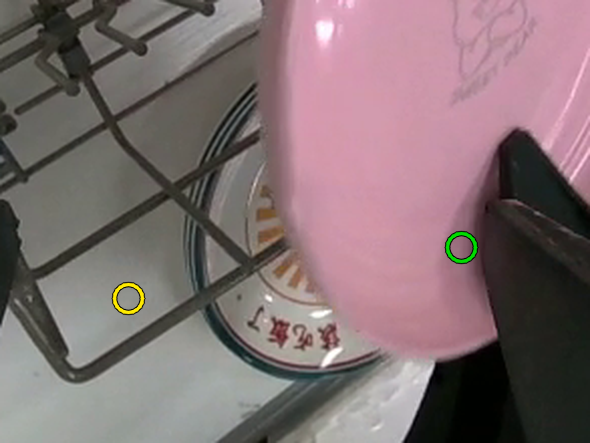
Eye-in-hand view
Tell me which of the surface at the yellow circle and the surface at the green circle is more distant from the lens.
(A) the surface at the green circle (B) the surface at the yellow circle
B
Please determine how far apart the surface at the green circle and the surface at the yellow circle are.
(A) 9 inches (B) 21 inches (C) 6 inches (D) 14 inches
A
